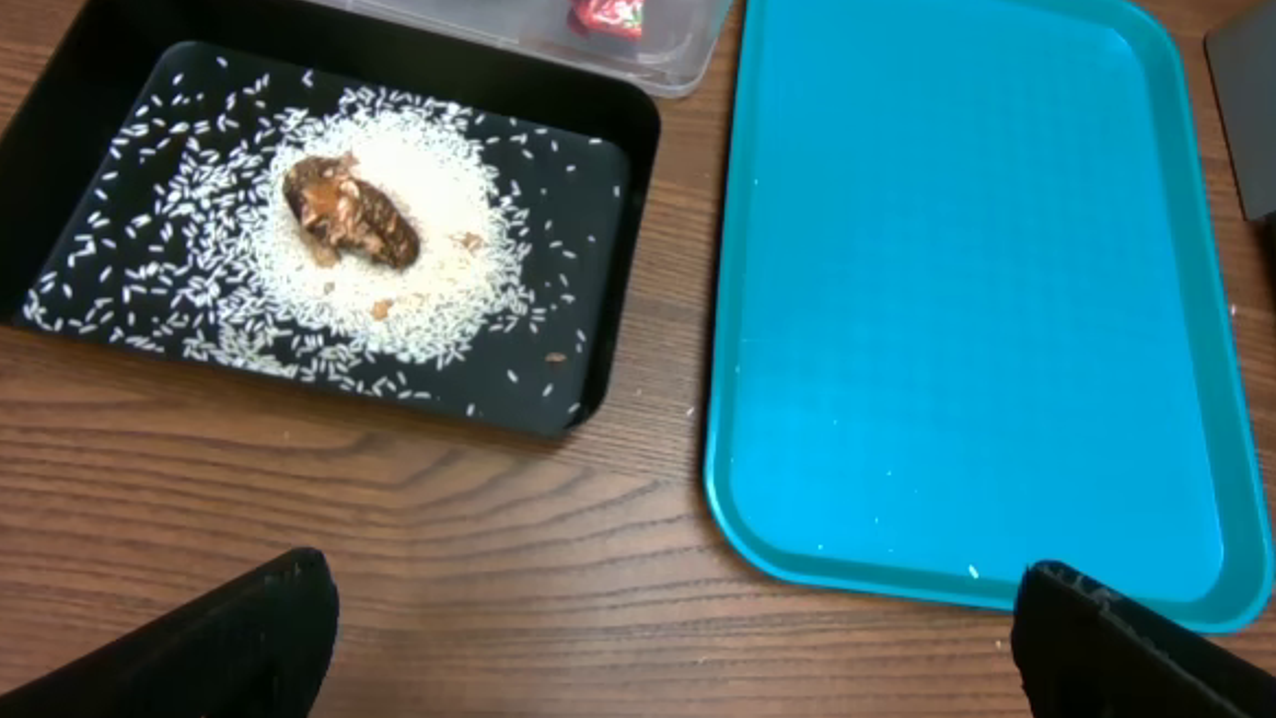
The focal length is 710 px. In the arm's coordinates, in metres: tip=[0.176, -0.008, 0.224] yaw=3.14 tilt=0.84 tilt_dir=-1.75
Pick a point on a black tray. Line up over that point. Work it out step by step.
Black tray: pixel (158, 7)
Spot straight below the gripper: (570, 601)
Error right in the picture ≈ -0.219 m
Error up in the picture ≈ 0.269 m
Picture right, in the arm's axes = (cos(yaw), sin(yaw)) = (cos(3.14), sin(3.14)) = (-1.000, 0.002)
Picture up, in the arm's axes = (-sin(yaw), cos(yaw)) = (-0.002, -1.000)
Move = error right × picture right + error up × picture up = -0.219 × (-1.000, 0.002) + 0.269 × (-0.002, -1.000) = (0.218, -0.269) m
Target = tip + move = (0.176, -0.008) + (0.218, -0.269) = (0.394, -0.277) m
Distance to move = √(0.218² + (-0.269)²) = 0.346 m
Lined up before moving (within 0.02 m)? 0.346 ≥ 0.02, so no
